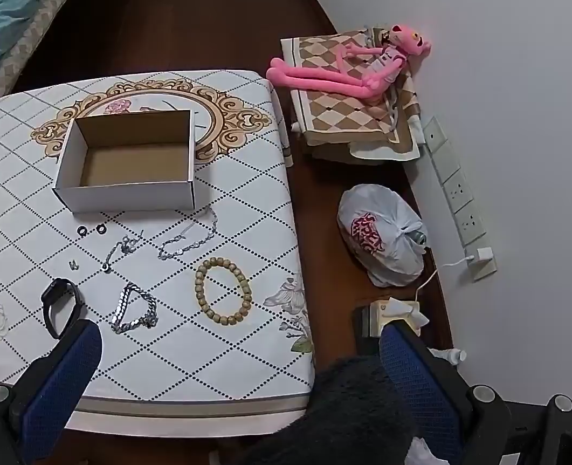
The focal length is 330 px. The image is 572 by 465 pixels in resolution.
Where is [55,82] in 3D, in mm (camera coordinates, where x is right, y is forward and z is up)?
(-926, 1024, 625)

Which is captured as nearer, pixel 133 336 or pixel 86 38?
pixel 133 336

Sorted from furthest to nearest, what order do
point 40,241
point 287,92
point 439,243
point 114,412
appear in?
1. point 287,92
2. point 439,243
3. point 40,241
4. point 114,412

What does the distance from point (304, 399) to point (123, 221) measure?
0.33m

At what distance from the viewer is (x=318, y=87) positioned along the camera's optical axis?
35.44 inches

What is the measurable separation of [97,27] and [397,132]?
1.46 metres

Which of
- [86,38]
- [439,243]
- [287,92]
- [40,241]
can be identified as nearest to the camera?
[40,241]

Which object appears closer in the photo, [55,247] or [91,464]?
[55,247]

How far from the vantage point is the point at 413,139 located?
2.858 feet

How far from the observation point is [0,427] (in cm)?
4.3

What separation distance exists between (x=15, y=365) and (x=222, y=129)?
462 mm

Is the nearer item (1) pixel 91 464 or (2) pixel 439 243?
(1) pixel 91 464

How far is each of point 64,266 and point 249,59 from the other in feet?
3.87

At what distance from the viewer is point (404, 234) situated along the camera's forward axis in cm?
80.6

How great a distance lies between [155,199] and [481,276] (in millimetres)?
738

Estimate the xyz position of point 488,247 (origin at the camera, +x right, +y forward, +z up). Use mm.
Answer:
(472, 668, -37)

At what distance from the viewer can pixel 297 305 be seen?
41.0cm

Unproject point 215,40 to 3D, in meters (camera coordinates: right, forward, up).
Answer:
(-0.285, 1.268, 0.846)

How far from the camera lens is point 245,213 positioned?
44.8cm

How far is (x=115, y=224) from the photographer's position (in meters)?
0.40

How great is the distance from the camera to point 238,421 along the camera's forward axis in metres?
0.34

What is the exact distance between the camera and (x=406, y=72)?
34.40 inches

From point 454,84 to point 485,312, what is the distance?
1.861ft
